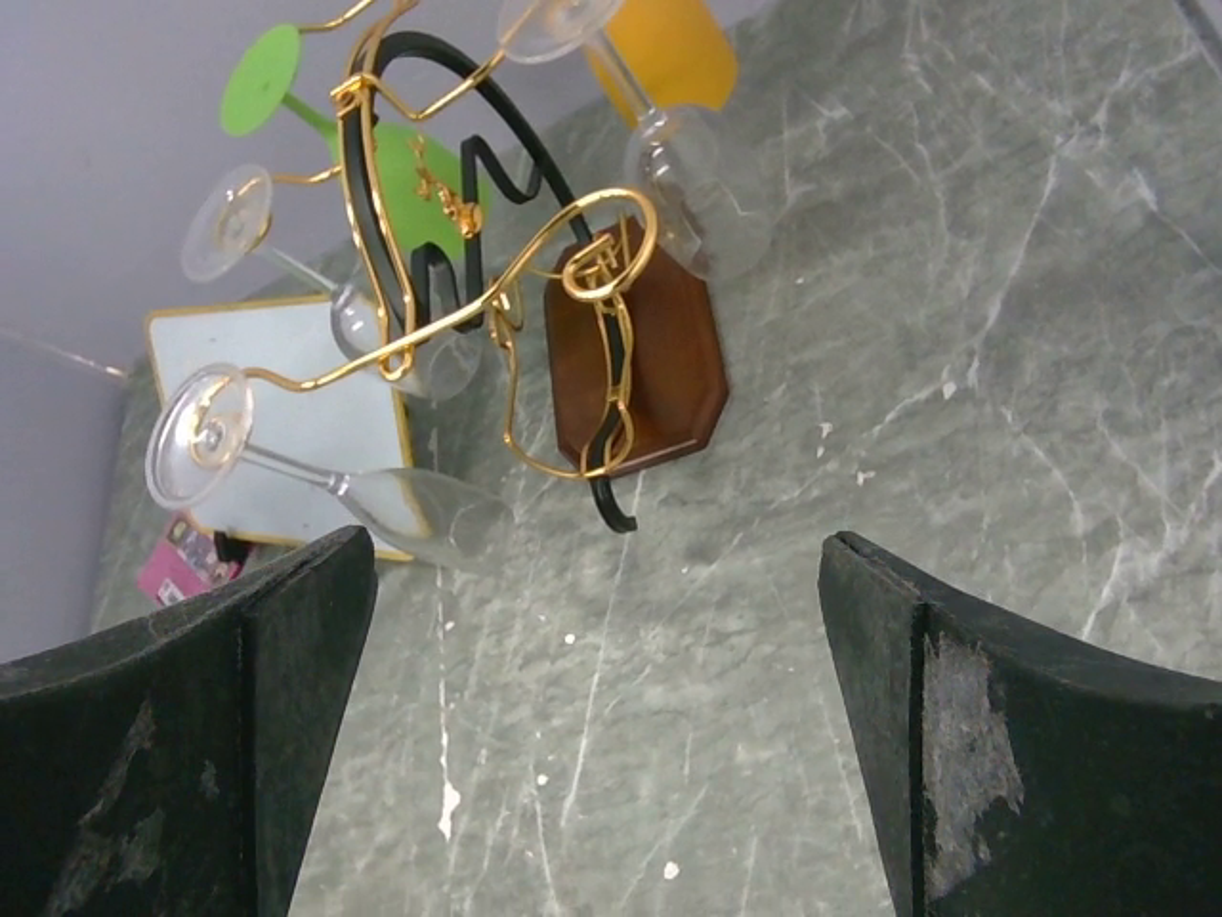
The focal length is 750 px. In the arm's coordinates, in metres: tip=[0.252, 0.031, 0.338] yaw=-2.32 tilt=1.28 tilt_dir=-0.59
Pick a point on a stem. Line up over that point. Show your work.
Stem: at (600, 46)
Going straight down, the gripper lands at: (904, 666)
Error right in the picture: about -0.052 m
Error up in the picture: about 0.240 m
Picture right, in the arm's axes = (cos(yaw), sin(yaw)) = (cos(-2.32), sin(-2.32)) = (-0.681, -0.732)
Picture up, in the arm's axes = (-sin(yaw), cos(yaw)) = (0.732, -0.681)
Move = error right * picture right + error up * picture up = -0.052 * (-0.681, -0.732) + 0.240 * (0.732, -0.681) = (0.211, -0.125) m
Goal = tip + move = (0.252, 0.031) + (0.211, -0.125) = (0.463, -0.094) m
Distance to move = sqrt(0.211^2 + (-0.125)^2) = 0.245 m
Lined up already (within 0.02 m)? 0.245 >= 0.02, so no
